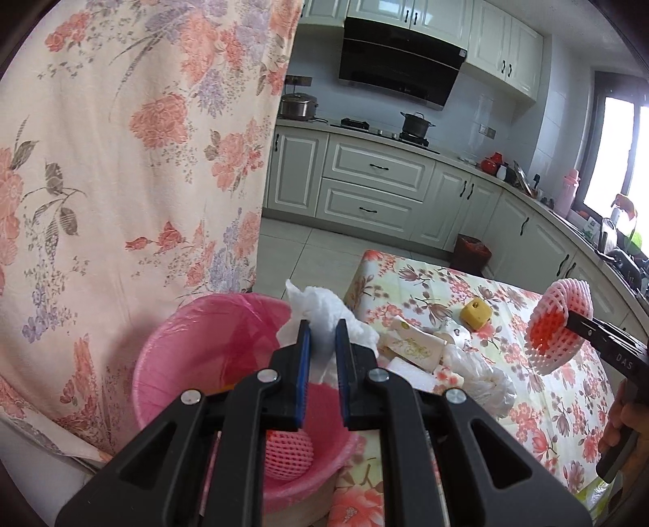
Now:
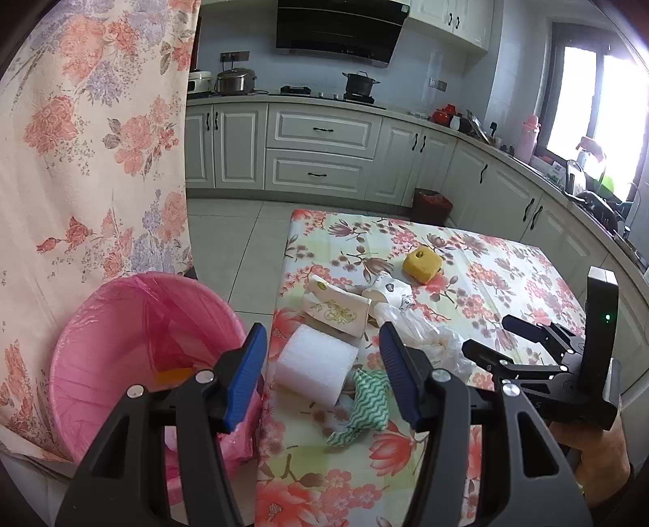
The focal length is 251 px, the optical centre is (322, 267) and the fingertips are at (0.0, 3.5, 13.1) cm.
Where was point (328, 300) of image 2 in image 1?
[408, 338]
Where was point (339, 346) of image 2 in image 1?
[423, 377]
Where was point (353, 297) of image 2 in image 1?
[433, 338]
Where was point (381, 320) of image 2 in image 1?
[448, 358]
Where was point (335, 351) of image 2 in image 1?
[420, 381]
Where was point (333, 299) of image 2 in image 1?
[412, 338]
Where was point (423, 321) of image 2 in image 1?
[483, 362]
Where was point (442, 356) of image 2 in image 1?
[493, 390]
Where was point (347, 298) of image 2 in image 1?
[427, 338]
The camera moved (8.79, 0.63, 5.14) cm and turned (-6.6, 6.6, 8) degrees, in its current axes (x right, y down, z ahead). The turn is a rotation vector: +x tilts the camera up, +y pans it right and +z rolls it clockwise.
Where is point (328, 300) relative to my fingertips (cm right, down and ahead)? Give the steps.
Match in image 1: (408, 338)
Lens distortion: too large to triangulate
Estimated depth ≈ 31.3 cm
Right of the camera = (x - centre x) * depth / focal length = (328 - 322) * 31.3 / 251 = 0.7 cm
Down from the camera = (y - centre y) * depth / focal length = (300 - 267) * 31.3 / 251 = 4.1 cm
Offset = (right, down, depth) - fingertips = (0.7, 4.1, 31.3) - (0.0, 3.5, 13.1) = (0.7, 0.6, 18.2) cm
If I closed now, would that point be between the fingertips? no
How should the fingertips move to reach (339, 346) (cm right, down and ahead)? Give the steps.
Match in image 1: (423, 377)
Lens distortion: too large to triangulate
Estimated depth ≈ 23.3 cm
Right of the camera ≈ 1.6 cm
Down from the camera ≈ 7.6 cm
Offset = (right, down, depth) - fingertips = (1.6, 7.6, 23.3) - (0.0, 3.5, 13.1) = (1.6, 4.1, 10.2) cm
If I closed now, would that point be between the fingertips? no
